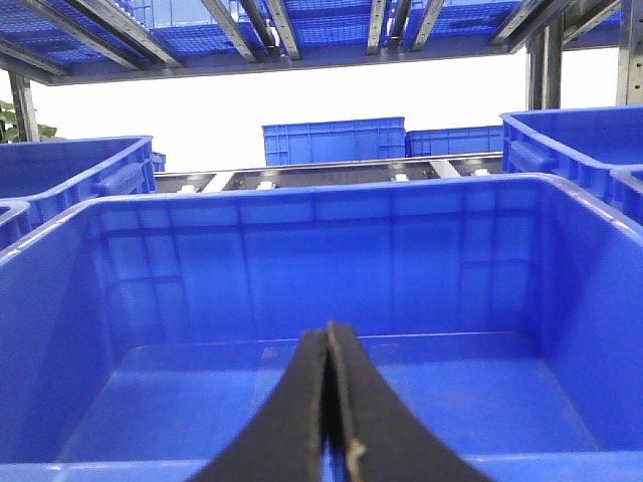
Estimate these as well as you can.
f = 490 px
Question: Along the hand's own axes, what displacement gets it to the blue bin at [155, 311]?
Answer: 16.8 cm to the left, 17.9 cm down, 33.5 cm forward.

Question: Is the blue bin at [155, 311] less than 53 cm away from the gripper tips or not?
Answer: Yes.

